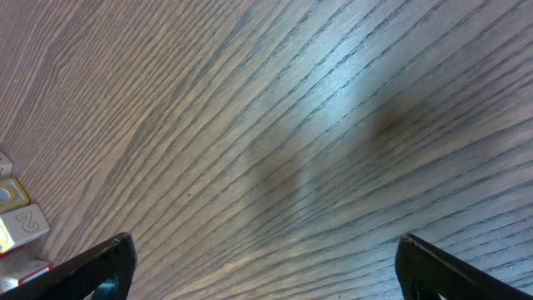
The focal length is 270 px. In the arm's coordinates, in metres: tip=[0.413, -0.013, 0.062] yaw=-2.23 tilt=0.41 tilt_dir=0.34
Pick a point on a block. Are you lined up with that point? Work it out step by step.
Block: pixel (25, 225)
Going straight down, the gripper lands at: (305, 185)
Offset right in the picture: about -0.259 m
Offset up in the picture: about -0.069 m
Picture right, in the arm's axes = (cos(yaw), sin(yaw)) = (cos(-2.23), sin(-2.23)) = (-0.612, -0.790)
Picture up, in the arm's axes = (-sin(yaw), cos(yaw)) = (0.790, -0.612)
Move = offset right * picture right + offset up * picture up = -0.259 * (-0.612, -0.790) + (-0.069) * (0.790, -0.612) = (0.104, 0.247) m
Goal = tip + move = (0.413, -0.013) + (0.104, 0.247) = (0.517, 0.234) m
Distance to move = sqrt(0.104^2 + 0.247^2) = 0.268 m
Lined up (within 0.02 m)? 0.268 >= 0.02, so no
